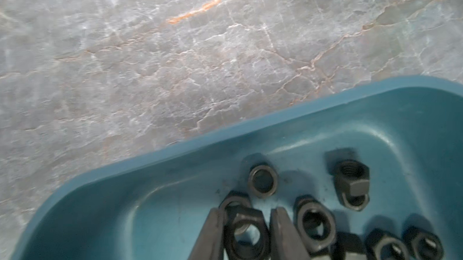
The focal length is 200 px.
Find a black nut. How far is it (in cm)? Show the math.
Pixel: (422, 242)
Opposite edges: (416, 259), (429, 232)
Apparent span = sqrt((429 - 416)^2 + (259 - 232)^2) = 30 px
Actual span ≈ 1.8 cm
Depth = focal length * actual span / apparent span = 200 * 1.8 / 30 = 12.0 cm
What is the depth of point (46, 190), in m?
0.163
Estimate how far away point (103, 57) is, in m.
0.182
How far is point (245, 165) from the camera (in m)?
0.151
